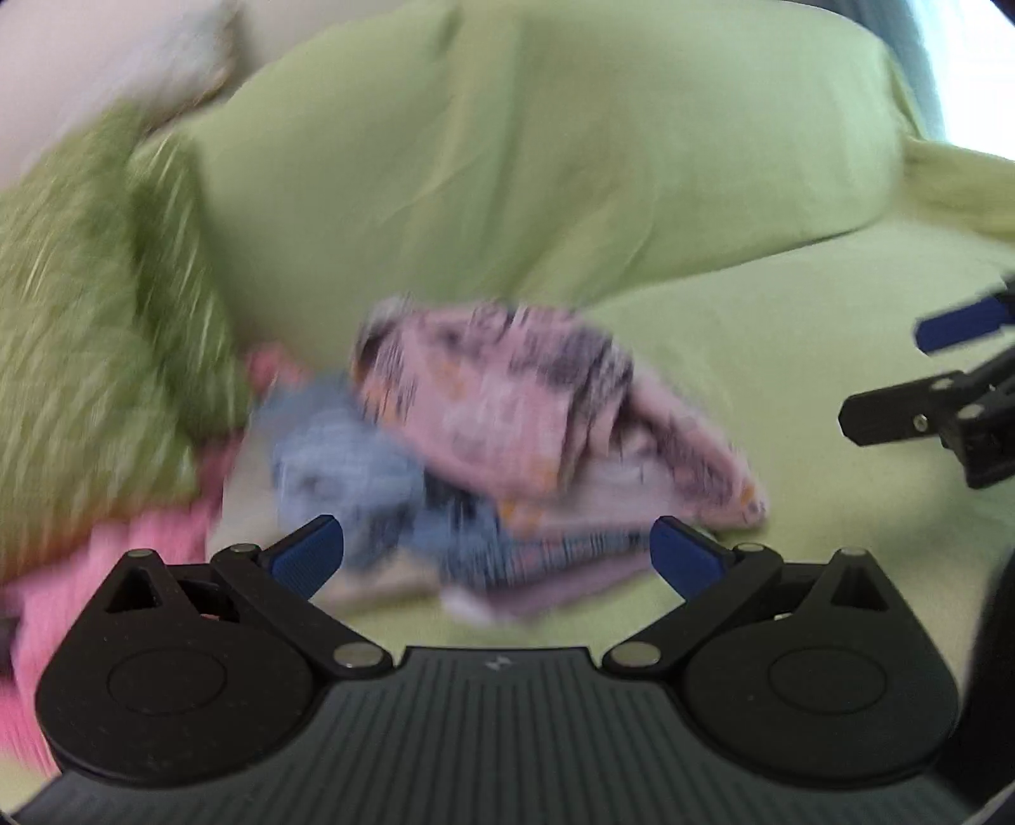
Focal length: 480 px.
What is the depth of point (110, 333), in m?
0.235
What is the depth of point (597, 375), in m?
0.215
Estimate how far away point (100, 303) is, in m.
0.230
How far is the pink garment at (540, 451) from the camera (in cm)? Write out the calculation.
Real span ≈ 9.6 cm
Opposite edges: (498, 509), (618, 347)
Apparent span = √((618 - 498)² + (509 - 347)²) = 202 px
Distance = focal length · real span / apparent span = 480 · 9.6 / 202 = 22.8 cm
